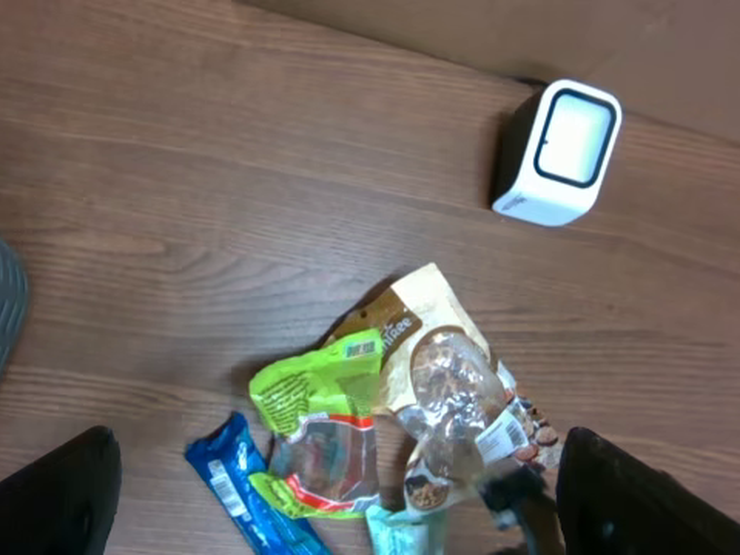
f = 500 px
camera depth of the packet seen at (x=315, y=390): 403mm
sideways move to the packet seen at (x=315, y=390): Left by 14mm
